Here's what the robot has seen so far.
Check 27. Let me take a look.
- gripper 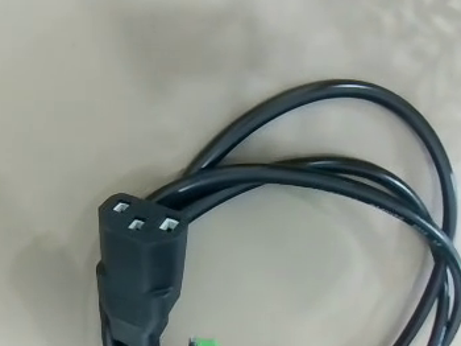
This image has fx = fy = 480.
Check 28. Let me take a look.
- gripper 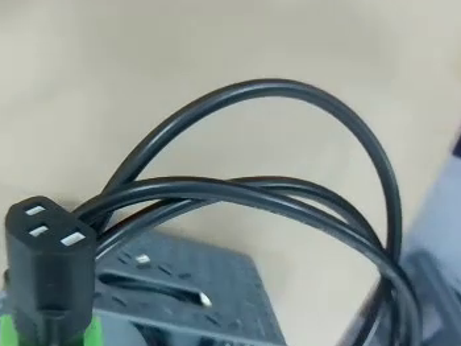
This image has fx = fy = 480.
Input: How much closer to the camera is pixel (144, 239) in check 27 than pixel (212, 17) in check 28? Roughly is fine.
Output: 9 in
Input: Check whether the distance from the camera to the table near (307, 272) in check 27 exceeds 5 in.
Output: yes
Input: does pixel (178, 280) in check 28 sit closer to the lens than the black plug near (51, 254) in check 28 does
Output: no
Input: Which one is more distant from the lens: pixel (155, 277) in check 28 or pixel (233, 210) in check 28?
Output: pixel (233, 210) in check 28
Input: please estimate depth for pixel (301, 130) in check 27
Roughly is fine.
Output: approximately 7 in
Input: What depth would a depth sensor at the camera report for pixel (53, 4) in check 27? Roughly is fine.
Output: approximately 5 in
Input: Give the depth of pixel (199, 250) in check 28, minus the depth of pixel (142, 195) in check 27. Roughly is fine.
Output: 10 in
